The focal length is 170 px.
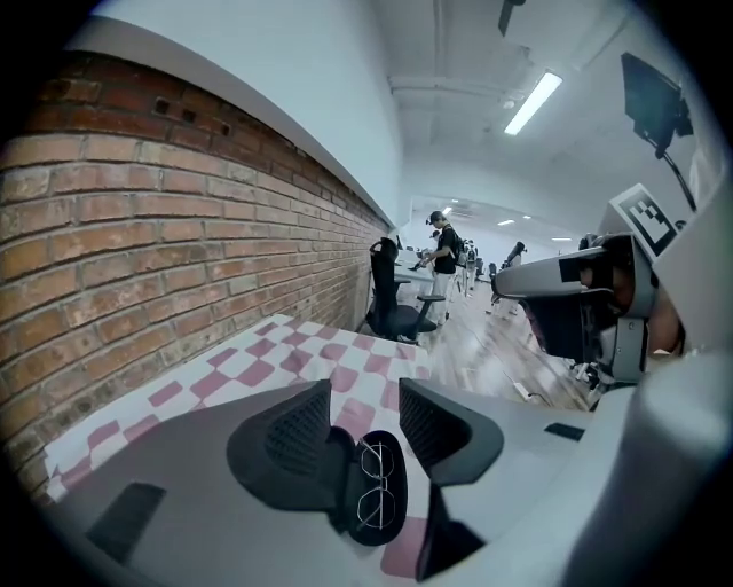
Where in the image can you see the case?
[376,533]

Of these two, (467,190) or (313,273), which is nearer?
(313,273)

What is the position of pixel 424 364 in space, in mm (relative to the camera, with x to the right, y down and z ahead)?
(167, 197, 461)

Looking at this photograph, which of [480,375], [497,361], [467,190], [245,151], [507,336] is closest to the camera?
[245,151]

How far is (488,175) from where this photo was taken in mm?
2334

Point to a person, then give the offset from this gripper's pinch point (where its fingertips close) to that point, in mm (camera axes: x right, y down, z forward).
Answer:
[444, 247], offset (1070, -708, 2085)

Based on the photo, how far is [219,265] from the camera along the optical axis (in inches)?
15.68

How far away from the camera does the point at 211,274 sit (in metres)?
0.379

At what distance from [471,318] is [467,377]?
184.7 cm

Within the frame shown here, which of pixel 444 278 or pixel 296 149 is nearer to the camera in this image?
pixel 296 149

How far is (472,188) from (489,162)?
0.653 metres

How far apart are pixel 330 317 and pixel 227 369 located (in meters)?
0.884

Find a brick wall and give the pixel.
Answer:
[150, 240]

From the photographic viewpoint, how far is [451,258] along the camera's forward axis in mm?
2226

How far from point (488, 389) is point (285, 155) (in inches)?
82.22

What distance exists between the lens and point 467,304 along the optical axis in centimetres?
371.9

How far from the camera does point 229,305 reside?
452 millimetres

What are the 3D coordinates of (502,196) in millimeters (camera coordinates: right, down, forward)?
(2432, -1758, 2369)

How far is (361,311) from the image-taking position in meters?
2.068

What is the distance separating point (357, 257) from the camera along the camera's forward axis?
63.19 inches
